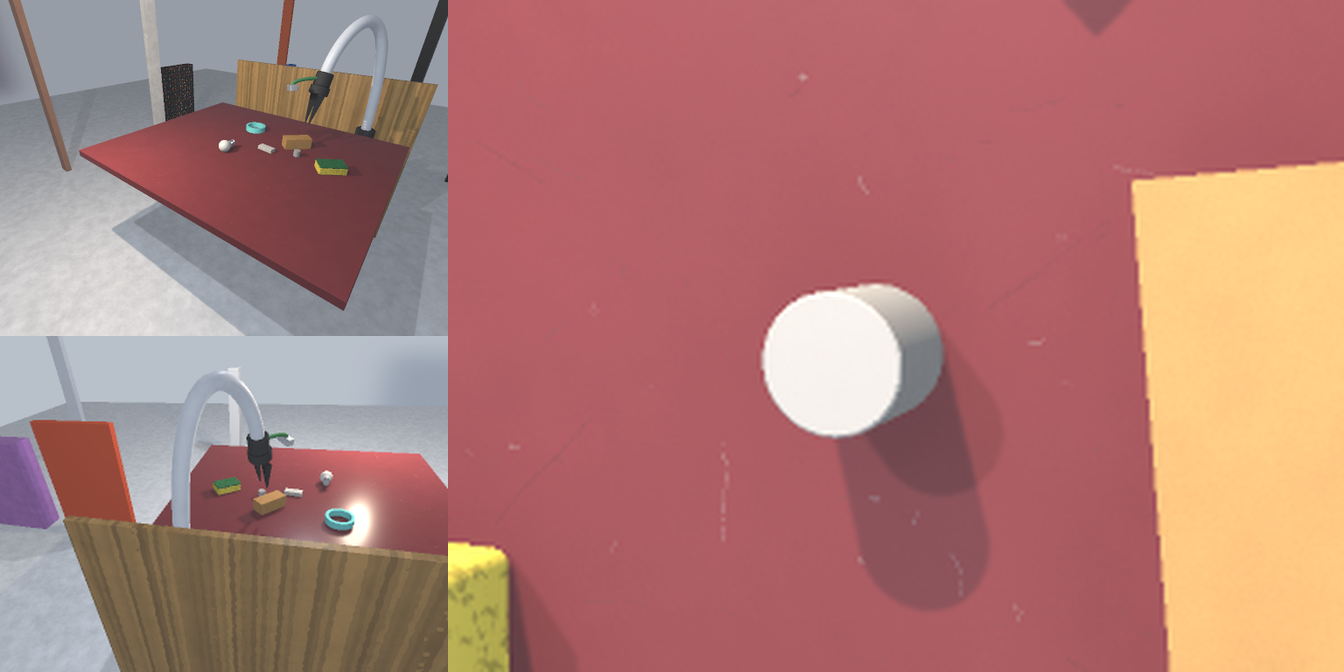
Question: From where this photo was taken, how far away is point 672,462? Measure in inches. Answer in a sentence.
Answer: I'd say 11.0 inches.

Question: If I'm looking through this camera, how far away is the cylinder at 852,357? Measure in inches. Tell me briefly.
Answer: Roughly 9.3 inches.

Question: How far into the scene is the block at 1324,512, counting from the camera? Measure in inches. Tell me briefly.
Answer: Somewhere near 7.5 inches.

